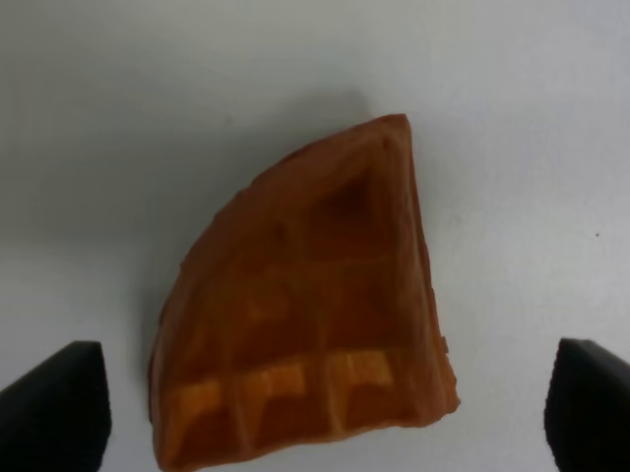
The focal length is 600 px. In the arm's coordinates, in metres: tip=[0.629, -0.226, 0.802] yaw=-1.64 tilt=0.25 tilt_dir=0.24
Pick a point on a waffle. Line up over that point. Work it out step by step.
Waffle: at (298, 336)
Going straight down, the gripper lands at: (331, 344)
Gap right in the image ≈ -0.008 m
Gap up in the image ≈ 0.001 m
Image right, in the arm's axes = (cos(yaw), sin(yaw)) = (cos(-1.64), sin(-1.64)) = (-0.069, -0.998)
Image up, in the arm's axes = (-sin(yaw), cos(yaw)) = (0.998, -0.069)
Move = gap right × image right + gap up × image up = -0.008 × (-0.069, -0.998) + 0.001 × (0.998, -0.069) = (0.002, 0.008) m
Goal = tip + move = (0.629, -0.226) + (0.002, 0.008) = (0.631, -0.218) m
Distance to move = √(0.002² + 0.008²) = 0.008 m
Lined up to begin with (within 0.02 m)? 0.008 < 0.02, so yes
